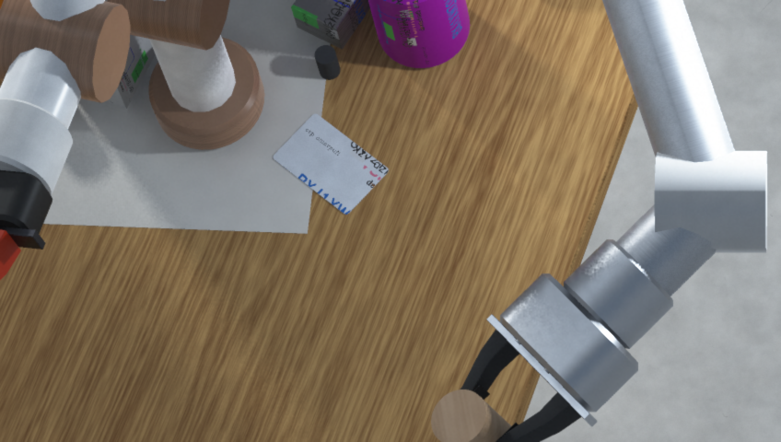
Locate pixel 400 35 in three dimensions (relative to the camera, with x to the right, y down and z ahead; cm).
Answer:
(0.8, -15.3, 246.8)

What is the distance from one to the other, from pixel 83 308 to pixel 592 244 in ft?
3.483

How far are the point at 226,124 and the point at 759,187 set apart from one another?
54.0 centimetres

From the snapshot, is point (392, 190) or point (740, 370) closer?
point (392, 190)

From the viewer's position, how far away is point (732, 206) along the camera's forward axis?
212.7 cm

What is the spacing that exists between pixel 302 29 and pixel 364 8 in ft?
0.184

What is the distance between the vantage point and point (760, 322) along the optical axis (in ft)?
10.964

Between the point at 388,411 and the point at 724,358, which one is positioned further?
the point at 724,358

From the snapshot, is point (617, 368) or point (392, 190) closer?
point (617, 368)

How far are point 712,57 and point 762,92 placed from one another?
0.074 m

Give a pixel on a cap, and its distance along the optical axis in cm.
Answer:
(327, 62), 250.2 cm

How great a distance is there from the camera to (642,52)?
2.173 m

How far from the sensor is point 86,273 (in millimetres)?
2479

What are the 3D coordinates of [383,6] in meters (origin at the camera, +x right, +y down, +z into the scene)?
(-0.006, -0.175, 2.434)

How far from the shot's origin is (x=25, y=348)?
245.6 cm

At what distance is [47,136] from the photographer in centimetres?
209.1

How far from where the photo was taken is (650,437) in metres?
3.300

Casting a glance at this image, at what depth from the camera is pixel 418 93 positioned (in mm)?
2512
